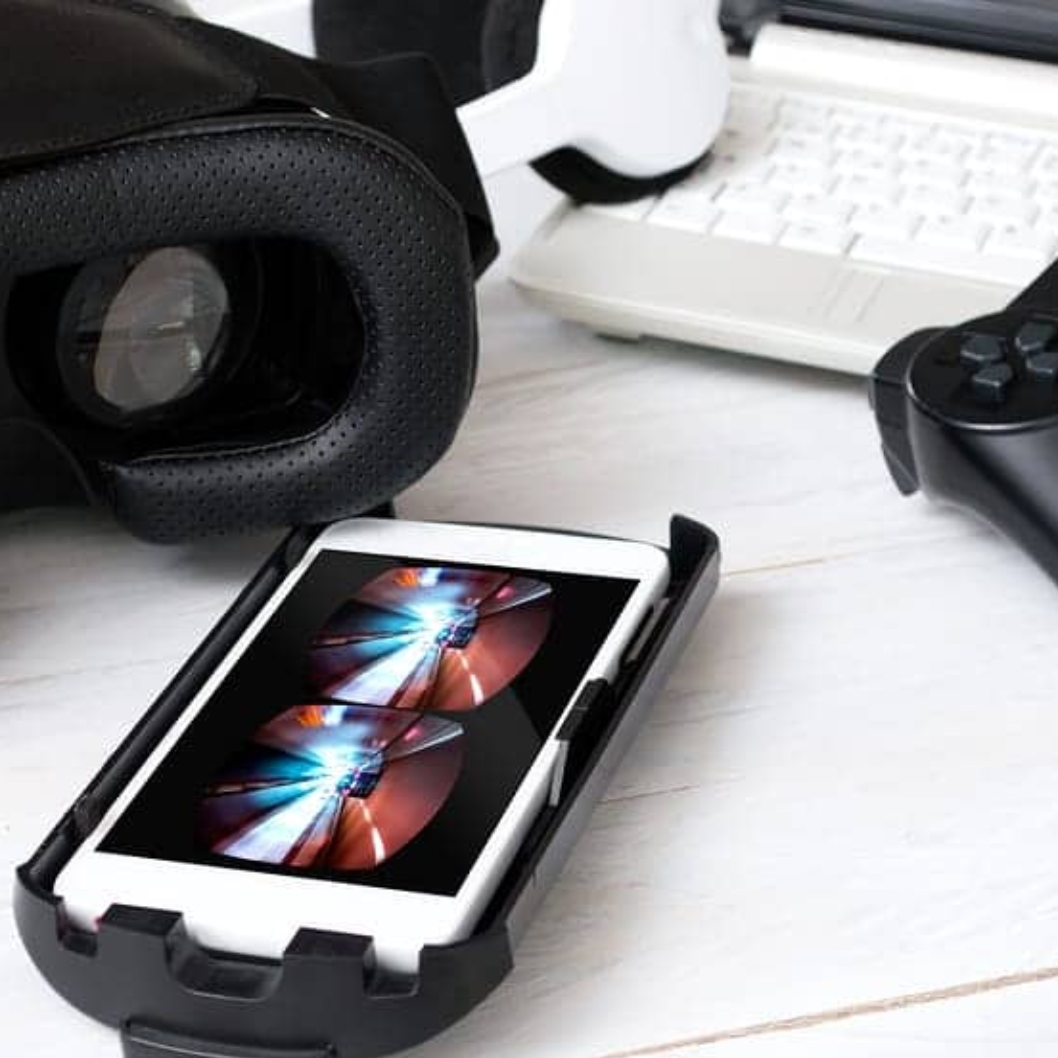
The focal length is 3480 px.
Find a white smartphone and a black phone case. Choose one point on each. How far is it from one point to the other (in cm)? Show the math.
White smartphone: pixel (372, 738), depth ≈ 71.4 cm
Black phone case: pixel (324, 966), depth ≈ 64.9 cm
Gap across the image ≈ 4.0 cm
Depth gap = 71.4 - 64.9 = 6.5 cm
Straight-line distance = √(gap across the image² + depth gap²) = √(4.0² + 6.5²) = 7.6 cm
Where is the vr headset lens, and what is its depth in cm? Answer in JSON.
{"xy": [150, 326], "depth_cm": 78.8}
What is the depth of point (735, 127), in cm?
95.2
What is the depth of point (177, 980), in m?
0.658
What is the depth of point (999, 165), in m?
0.913
